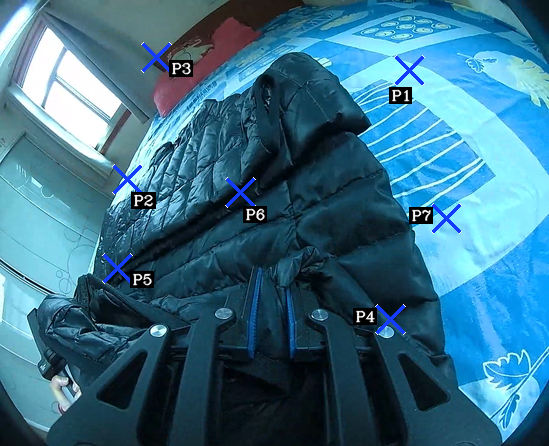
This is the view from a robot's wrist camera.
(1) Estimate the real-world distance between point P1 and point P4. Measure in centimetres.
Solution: 22.0 centimeters.
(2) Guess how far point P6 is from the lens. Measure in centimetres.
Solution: 16.3 centimeters.
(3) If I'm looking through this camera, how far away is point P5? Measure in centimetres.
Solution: 24.0 centimeters.
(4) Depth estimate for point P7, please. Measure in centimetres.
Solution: 8.3 centimeters.
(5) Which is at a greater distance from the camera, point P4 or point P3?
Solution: Point P3.
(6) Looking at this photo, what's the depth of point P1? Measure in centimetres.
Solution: 13.6 centimeters.
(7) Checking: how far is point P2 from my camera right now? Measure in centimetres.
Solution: 78.1 centimeters.
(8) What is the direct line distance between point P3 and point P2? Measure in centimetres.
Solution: 113.7 centimeters.
